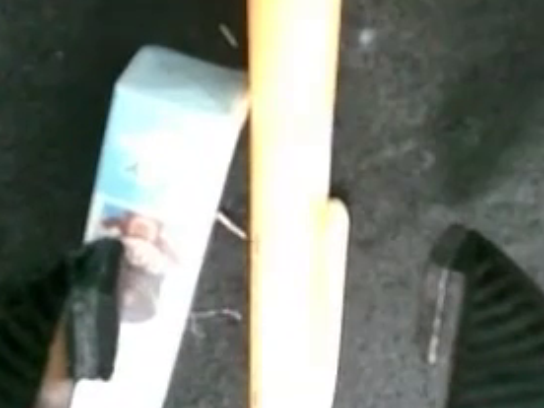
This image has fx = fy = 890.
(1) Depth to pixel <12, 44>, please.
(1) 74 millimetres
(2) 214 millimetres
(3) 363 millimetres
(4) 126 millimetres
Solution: (4) 126 millimetres
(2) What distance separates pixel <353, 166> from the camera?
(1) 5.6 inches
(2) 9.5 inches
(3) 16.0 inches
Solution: (1) 5.6 inches
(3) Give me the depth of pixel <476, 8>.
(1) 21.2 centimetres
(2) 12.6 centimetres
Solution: (2) 12.6 centimetres
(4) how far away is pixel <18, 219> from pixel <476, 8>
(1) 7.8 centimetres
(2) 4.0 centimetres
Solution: (1) 7.8 centimetres
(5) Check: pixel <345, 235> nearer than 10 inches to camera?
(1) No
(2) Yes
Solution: (2) Yes
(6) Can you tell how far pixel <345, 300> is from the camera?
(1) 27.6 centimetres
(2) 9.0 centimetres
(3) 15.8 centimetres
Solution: (3) 15.8 centimetres
